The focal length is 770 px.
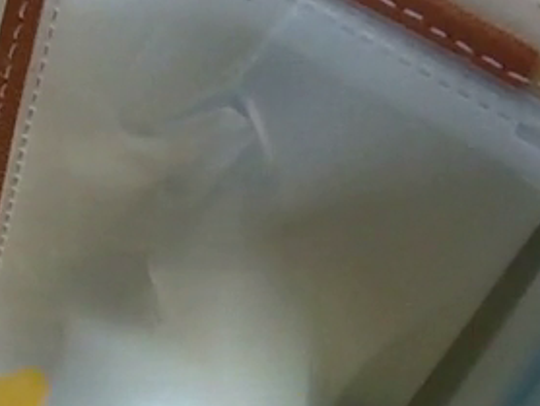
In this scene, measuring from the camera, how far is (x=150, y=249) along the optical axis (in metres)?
0.092

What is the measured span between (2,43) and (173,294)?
0.043 meters

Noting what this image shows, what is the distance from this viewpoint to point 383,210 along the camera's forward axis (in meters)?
0.080

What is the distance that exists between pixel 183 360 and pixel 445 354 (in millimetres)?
33

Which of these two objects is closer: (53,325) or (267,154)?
(267,154)

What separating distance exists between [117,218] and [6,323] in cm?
2.6

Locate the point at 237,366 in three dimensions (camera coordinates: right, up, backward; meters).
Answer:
(-0.004, -0.020, -0.094)

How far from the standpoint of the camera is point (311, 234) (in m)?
0.083

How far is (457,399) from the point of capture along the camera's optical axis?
0.086m

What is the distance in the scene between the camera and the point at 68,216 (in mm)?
94

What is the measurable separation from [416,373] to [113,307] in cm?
3.8

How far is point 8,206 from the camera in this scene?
0.099 metres

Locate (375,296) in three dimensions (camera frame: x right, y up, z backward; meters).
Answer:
(0.012, -0.010, -0.084)

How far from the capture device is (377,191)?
7.9 centimetres

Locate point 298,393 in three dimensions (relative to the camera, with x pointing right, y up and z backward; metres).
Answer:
(0.004, -0.023, -0.093)

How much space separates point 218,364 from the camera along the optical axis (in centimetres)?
9.5

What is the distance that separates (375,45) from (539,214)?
0.023 m

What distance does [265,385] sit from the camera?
9.4 cm

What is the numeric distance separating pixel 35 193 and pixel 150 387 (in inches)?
1.14
